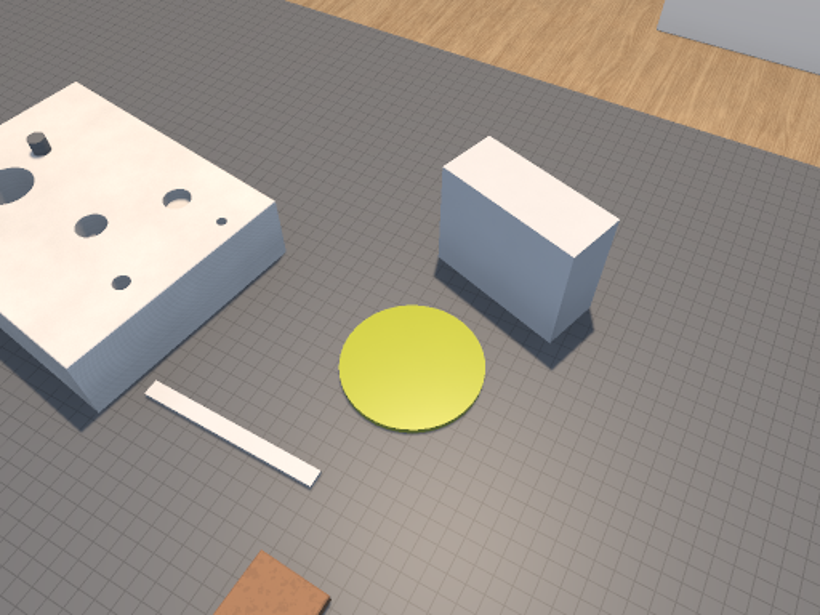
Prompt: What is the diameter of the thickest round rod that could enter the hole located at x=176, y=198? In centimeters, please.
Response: 1.8 centimetres.

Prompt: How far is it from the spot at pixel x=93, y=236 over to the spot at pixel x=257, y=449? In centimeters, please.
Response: 17.6 centimetres.

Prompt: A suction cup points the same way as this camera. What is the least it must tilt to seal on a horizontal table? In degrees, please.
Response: 37 degrees.

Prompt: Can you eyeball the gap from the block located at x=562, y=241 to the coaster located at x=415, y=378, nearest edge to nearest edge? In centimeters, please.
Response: 2.9 centimetres.

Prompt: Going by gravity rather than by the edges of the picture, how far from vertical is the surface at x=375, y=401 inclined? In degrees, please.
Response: 90 degrees.

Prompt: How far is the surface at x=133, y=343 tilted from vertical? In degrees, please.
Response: 0 degrees.

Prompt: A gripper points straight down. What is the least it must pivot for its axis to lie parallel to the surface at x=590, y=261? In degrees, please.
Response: 0 degrees.

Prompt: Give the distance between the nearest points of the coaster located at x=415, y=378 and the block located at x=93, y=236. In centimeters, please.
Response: 8.0 centimetres.

